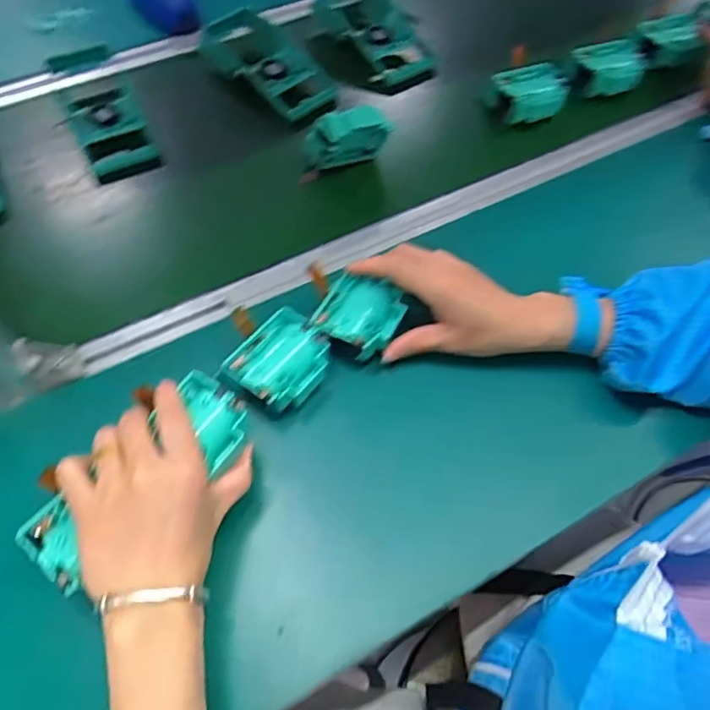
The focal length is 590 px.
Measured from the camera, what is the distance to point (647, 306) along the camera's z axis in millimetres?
458

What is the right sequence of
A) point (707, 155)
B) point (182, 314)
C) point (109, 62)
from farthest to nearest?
point (109, 62)
point (707, 155)
point (182, 314)

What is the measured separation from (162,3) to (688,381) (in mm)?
818

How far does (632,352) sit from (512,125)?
33.9 cm

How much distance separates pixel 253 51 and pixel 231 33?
0.112ft

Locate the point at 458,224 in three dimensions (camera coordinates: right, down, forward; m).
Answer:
(0.106, -0.133, 0.603)

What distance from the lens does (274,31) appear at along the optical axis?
0.77 metres

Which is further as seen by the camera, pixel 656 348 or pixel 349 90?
pixel 349 90

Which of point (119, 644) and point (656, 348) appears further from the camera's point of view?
point (656, 348)

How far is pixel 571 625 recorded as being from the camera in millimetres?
316

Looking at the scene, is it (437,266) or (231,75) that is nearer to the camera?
(437,266)

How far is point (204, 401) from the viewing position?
42.3 centimetres

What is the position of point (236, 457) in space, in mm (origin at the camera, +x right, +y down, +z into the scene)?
(-83, 72, 415)

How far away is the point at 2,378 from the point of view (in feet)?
1.49

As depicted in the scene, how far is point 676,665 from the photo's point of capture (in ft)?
0.65

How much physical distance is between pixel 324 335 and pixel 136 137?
1.277 feet

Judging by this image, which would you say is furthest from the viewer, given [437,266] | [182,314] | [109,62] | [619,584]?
[109,62]

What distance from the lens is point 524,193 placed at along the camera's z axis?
24.20 inches

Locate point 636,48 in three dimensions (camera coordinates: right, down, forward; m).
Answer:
(0.323, -0.352, 0.680)

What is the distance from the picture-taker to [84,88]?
0.75m

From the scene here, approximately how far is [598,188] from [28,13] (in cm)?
103.6

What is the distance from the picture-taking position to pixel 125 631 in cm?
32.8

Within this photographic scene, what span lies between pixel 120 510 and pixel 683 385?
41.4 centimetres
